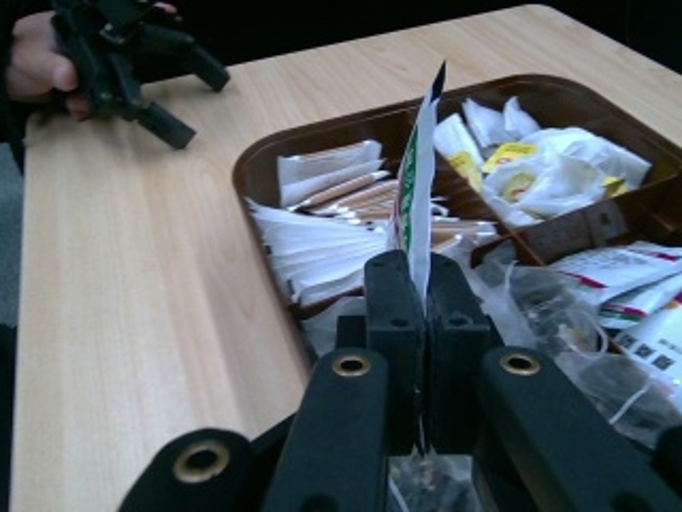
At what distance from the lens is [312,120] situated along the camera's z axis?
1.358ft

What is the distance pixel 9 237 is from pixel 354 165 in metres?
1.404

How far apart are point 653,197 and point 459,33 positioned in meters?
0.340

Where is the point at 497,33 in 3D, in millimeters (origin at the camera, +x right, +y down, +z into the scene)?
(180, -256, 520)

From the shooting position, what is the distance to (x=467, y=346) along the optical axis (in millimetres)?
76

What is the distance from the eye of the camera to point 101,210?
34.7 centimetres

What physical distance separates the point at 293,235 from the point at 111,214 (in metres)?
0.171

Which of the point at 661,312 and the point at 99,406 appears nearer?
the point at 661,312

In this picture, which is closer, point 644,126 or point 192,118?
point 644,126

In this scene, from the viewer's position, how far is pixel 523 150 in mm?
294

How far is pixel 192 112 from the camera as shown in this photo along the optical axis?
43.2cm

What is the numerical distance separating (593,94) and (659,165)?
69 mm

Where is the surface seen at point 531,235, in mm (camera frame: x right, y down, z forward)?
(104, -11, 245)

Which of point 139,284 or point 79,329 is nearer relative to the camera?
point 79,329

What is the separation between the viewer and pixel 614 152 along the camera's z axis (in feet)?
0.953

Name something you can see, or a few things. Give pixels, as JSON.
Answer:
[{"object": "thin sachet", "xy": [414, 182]}]

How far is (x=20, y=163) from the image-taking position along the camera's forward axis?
409 millimetres

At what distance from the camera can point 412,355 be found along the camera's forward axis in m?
0.078
